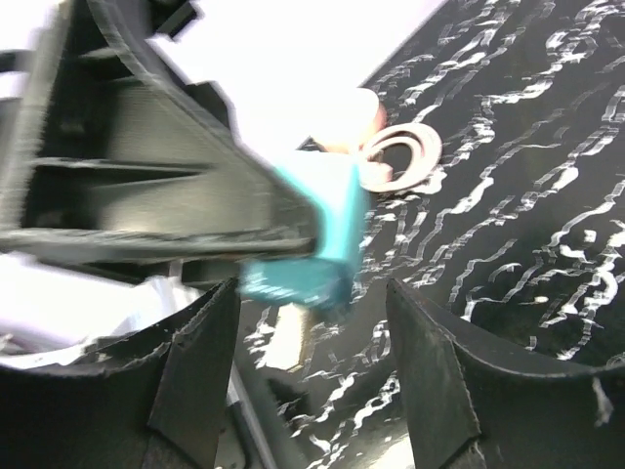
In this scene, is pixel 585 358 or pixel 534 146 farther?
pixel 534 146

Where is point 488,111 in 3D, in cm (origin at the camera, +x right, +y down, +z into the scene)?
(19.8, -14.6, 43.6)

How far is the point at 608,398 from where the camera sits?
3.9cm

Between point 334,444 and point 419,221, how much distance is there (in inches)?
9.39

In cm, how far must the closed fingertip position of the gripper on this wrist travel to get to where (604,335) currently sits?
25.8

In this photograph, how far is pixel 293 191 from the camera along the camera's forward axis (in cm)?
9.9

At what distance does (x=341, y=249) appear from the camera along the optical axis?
96mm

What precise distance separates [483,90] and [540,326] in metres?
0.29

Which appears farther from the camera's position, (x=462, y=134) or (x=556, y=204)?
(x=462, y=134)

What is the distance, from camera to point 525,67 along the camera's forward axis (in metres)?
0.44

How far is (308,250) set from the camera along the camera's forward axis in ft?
0.31

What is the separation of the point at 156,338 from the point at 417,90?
518 millimetres

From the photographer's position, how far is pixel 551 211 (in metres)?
0.34

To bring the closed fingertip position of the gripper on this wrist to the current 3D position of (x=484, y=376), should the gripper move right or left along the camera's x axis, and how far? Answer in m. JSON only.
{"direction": "right", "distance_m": 0.029}

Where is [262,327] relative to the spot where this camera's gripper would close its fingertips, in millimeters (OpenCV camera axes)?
(-64, 89, 318)

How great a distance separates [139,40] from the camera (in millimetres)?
122

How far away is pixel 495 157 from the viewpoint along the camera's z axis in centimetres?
40.3

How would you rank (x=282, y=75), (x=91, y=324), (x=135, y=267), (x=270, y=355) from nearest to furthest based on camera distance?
(x=135, y=267) < (x=270, y=355) < (x=282, y=75) < (x=91, y=324)

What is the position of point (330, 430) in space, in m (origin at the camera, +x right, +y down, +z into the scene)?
(0.013, 0.181, 0.359)

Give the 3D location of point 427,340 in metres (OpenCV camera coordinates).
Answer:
(0.026, 0.024, 0.090)

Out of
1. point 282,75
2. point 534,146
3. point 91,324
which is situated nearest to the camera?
point 534,146

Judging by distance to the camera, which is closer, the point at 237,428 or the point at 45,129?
the point at 45,129

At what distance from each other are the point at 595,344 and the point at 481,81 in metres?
0.33

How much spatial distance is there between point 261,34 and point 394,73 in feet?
0.66

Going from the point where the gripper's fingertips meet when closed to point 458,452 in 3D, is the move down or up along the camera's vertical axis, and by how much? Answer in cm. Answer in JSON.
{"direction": "down", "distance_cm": 2.2}

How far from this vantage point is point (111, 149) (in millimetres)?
116

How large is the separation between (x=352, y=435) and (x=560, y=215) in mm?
272
